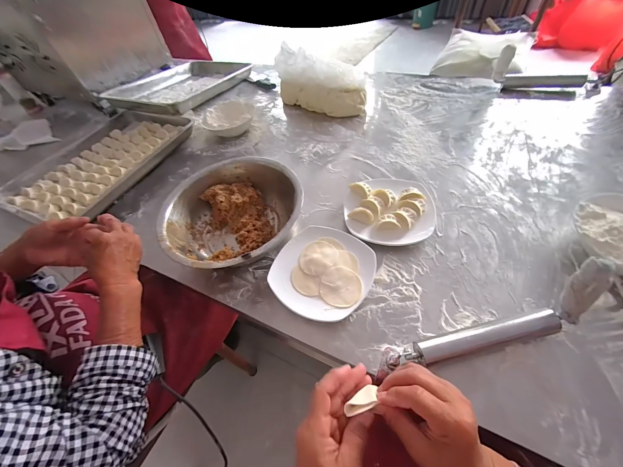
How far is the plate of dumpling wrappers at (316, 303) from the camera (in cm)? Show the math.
Opposite edges: (280, 250), (364, 298)
True size ≈ 18.0 cm
Size in pixels = √((364 − 280)² + (298 − 250)²) = 97 px
Focal length ≈ 260 px
Distance = focal length × true size ÷ size in pixels = 260 × 18.0 ÷ 97 = 48.2 cm
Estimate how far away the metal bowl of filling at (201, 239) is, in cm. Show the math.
Opposite edges: (159, 213), (299, 213)
True size ≈ 29.4 cm
Size in pixels = 299 − 159 = 140 px
Distance = focal length × true size ÷ size in pixels = 260 × 29.4 ÷ 140 = 54.6 cm
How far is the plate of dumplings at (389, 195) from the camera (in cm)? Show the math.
Opposite edges: (343, 212), (436, 212)
True size ≈ 19.5 cm
Size in pixels = 436 − 343 = 93 px
Distance = focal length × true size ÷ size in pixels = 260 × 19.5 ÷ 93 = 54.5 cm
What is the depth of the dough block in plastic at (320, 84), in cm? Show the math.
Opposite edges: (274, 66), (366, 98)
True size ≈ 30.3 cm
Size in pixels = √((366 − 274)² + (98 − 66)²) = 97 px
Distance = focal length × true size ÷ size in pixels = 260 × 30.3 ÷ 97 = 81.2 cm
